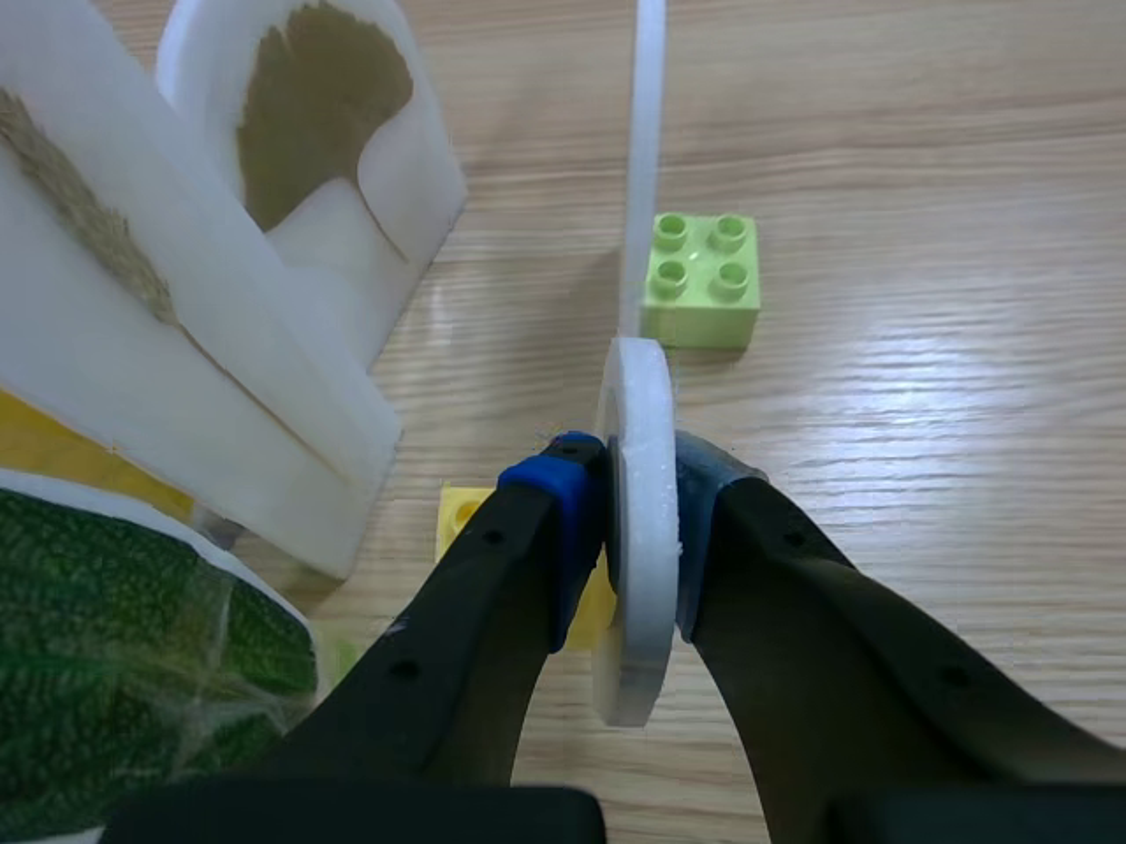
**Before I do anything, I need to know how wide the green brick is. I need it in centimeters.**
3.0 cm

